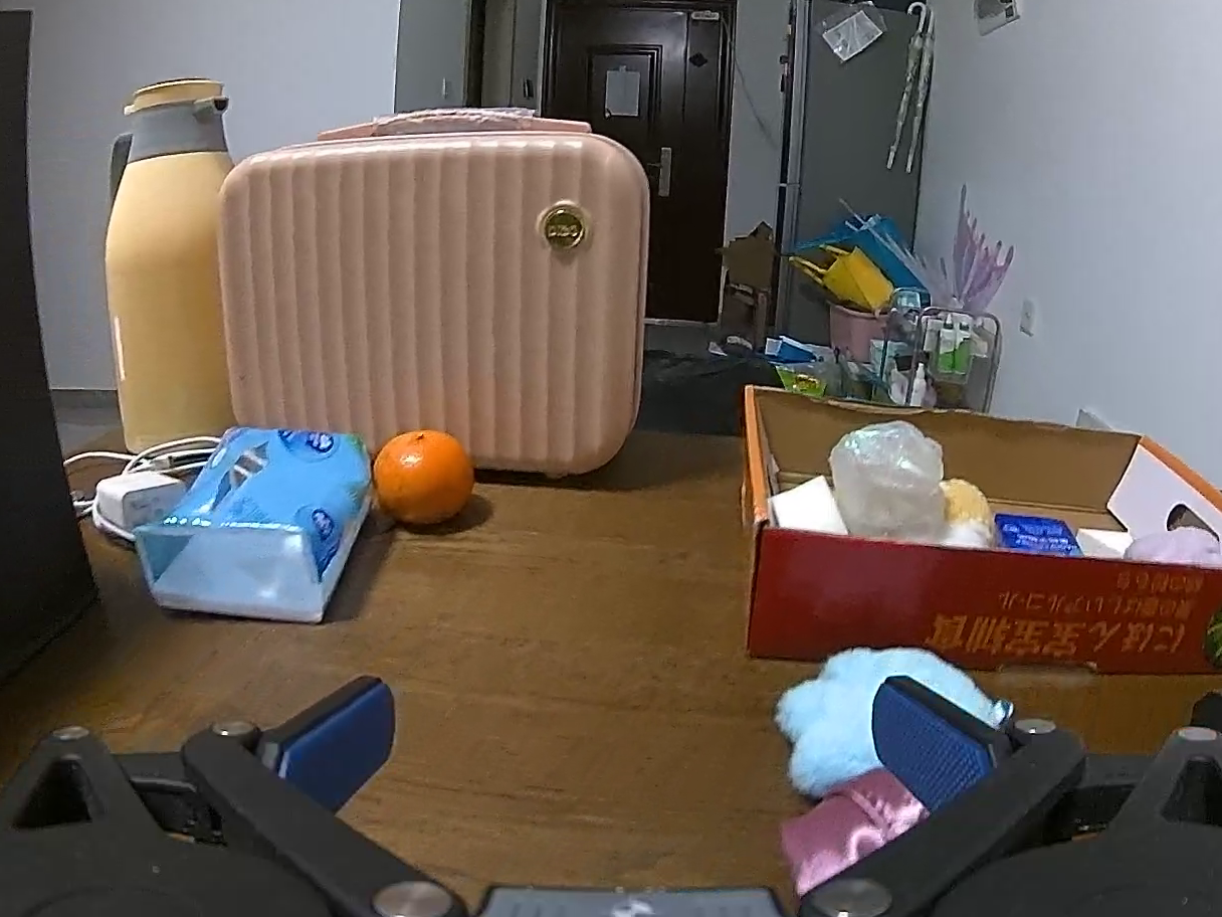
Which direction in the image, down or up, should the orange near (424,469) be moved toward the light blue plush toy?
Down.
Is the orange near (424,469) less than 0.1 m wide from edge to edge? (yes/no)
Yes.
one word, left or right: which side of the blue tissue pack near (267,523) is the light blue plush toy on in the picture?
Right.
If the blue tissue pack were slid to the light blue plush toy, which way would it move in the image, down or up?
Down.
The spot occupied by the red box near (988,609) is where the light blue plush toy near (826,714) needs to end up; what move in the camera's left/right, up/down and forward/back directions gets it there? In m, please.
0.093 m to the right; 0.030 m up; 0.051 m forward.
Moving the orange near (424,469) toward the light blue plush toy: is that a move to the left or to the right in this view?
Right.
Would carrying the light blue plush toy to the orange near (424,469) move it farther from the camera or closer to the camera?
Farther.
